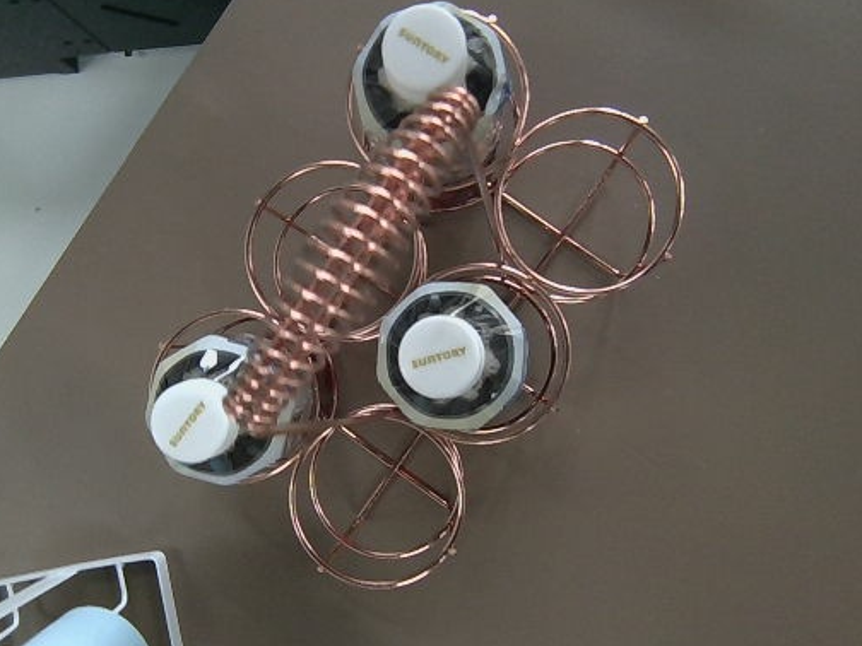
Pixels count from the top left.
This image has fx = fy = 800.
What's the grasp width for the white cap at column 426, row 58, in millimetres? 36 mm.
